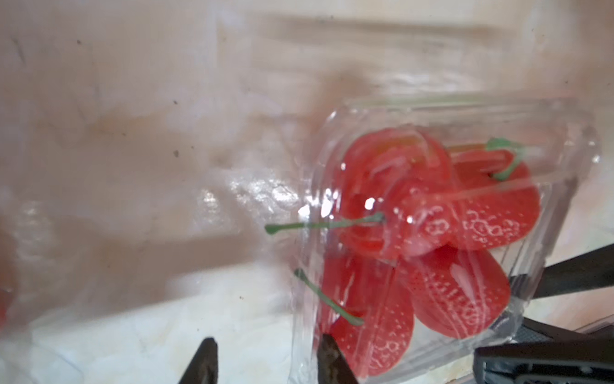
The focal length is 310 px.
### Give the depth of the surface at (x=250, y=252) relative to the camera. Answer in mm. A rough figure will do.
about 113 mm

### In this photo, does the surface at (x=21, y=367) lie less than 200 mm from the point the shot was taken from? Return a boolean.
true

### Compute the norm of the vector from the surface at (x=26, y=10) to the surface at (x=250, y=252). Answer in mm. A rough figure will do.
about 89 mm

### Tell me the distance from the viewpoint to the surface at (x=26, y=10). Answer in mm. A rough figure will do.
about 57 mm

